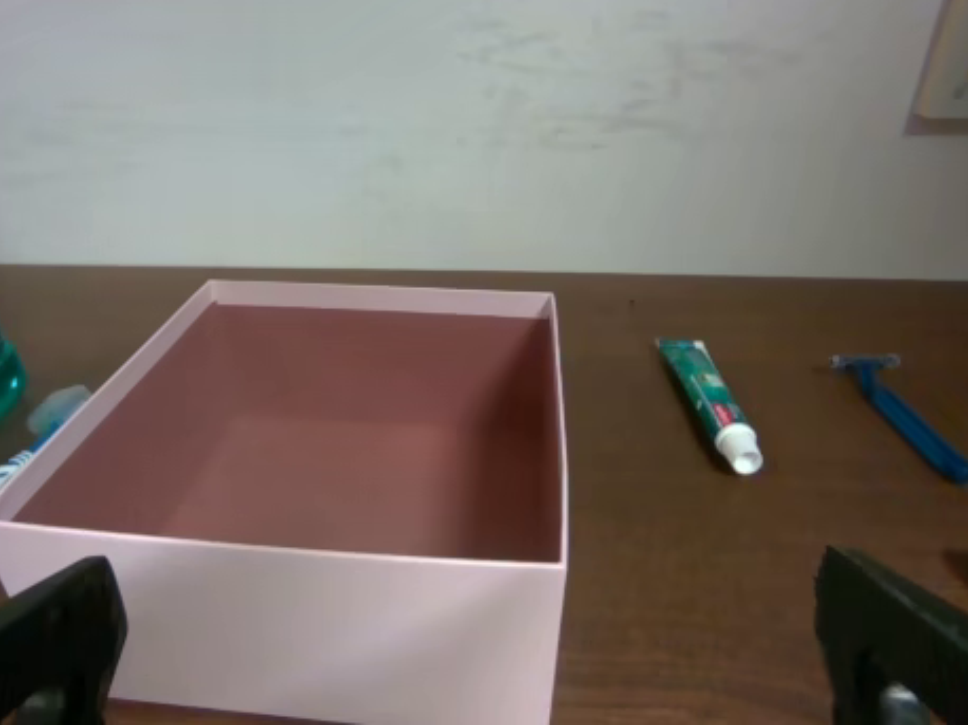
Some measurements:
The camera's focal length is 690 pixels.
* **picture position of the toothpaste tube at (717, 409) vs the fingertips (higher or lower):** higher
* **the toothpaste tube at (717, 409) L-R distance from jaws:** 154 millimetres right
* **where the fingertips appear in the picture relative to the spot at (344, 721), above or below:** above
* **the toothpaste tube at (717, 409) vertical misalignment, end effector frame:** 130 millimetres down
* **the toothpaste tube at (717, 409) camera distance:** 400 millimetres
